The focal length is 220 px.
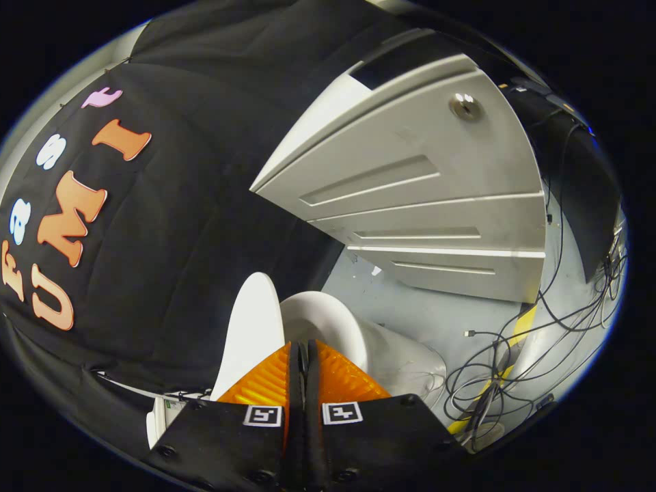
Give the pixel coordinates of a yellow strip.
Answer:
(522,324)

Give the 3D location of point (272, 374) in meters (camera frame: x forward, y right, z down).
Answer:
(0.096, -0.027, 0.077)

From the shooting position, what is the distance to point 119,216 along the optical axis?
63.4 centimetres

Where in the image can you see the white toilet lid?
[253, 328]

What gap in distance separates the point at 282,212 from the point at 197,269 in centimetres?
52.3

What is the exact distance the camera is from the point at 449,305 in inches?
25.12

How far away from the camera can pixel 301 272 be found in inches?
47.99

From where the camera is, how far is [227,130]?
0.852m

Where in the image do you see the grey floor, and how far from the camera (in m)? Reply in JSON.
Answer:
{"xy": [426, 311], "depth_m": 0.685}

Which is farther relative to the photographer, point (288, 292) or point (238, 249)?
point (288, 292)

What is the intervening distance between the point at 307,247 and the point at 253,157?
1.984 ft

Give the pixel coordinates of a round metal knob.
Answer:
[465,106]

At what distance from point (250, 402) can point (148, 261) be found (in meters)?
0.994

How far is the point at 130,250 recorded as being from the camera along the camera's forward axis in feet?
2.232

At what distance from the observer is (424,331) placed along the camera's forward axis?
0.646 meters

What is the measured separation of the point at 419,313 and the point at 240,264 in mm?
818

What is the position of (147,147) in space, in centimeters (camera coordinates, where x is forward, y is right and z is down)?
(65.7, -78.0, -52.4)

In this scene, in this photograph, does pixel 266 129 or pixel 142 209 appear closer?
pixel 142 209

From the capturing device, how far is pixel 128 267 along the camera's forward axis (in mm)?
680

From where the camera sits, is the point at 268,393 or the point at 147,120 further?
the point at 147,120

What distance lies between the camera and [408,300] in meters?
0.762

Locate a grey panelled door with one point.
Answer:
(426, 198)
